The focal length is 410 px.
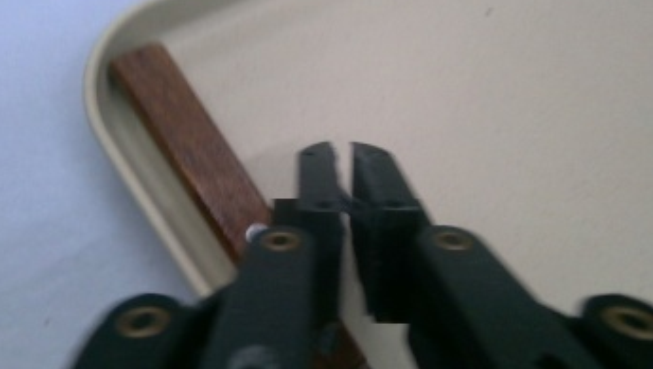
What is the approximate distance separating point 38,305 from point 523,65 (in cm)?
16.9

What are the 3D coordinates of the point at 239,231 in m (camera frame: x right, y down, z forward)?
(-0.020, 0.010, 0.091)

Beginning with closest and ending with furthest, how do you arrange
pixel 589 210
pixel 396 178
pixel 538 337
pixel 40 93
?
pixel 538 337
pixel 396 178
pixel 40 93
pixel 589 210

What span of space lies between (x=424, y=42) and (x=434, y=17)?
1.3 centimetres

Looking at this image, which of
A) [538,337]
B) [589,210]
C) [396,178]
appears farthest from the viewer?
[589,210]

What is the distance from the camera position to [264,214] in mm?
94

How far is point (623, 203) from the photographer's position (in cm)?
14.3

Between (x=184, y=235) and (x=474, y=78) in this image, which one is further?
(x=474, y=78)

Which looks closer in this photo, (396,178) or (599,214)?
(396,178)

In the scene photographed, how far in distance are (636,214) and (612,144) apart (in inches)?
1.01

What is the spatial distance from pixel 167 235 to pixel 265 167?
0.107ft

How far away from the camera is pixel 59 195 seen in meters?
0.101

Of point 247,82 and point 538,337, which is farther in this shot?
point 247,82

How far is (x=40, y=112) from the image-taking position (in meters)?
0.107

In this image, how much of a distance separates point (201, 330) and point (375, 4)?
129 mm

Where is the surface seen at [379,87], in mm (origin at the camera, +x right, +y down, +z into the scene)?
(17, -32, 135)

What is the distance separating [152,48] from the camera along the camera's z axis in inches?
4.11

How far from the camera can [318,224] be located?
0.078 m

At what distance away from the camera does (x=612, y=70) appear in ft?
0.542

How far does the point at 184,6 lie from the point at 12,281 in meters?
0.086

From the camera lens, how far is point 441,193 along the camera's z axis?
0.418 ft

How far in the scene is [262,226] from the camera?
0.295 feet

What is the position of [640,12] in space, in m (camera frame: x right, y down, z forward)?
(0.135, -0.075, 0.183)
